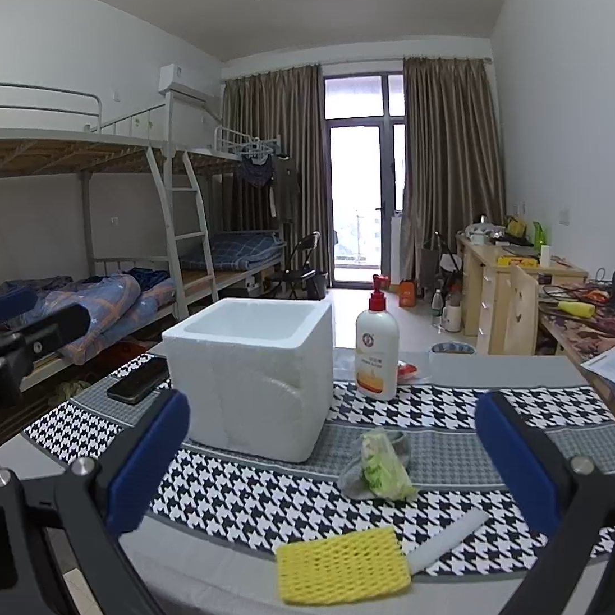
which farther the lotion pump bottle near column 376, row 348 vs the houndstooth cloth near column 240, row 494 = lotion pump bottle
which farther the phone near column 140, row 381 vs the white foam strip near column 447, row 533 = phone
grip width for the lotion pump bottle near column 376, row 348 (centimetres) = 7
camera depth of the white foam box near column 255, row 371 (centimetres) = 36
